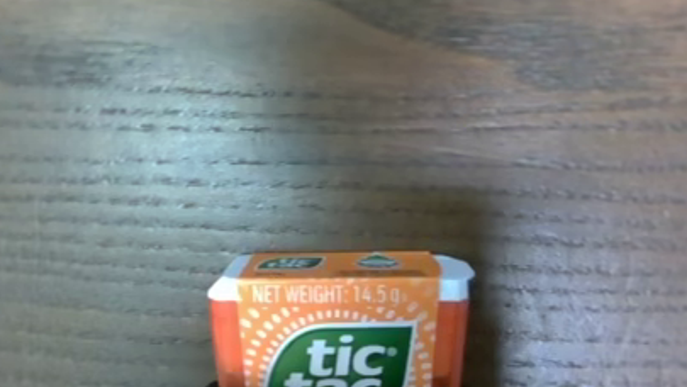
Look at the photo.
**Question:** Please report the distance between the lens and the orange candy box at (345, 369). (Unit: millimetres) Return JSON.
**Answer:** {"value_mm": 77}

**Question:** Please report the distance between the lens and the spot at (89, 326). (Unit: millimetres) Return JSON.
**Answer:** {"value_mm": 92}

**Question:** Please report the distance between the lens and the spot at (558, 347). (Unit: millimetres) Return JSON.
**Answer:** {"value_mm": 94}

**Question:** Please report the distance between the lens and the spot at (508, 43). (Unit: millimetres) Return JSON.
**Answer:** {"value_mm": 88}

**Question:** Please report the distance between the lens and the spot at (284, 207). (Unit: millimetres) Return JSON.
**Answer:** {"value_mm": 90}

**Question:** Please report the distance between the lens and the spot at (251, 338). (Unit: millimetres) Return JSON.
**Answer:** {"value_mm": 76}

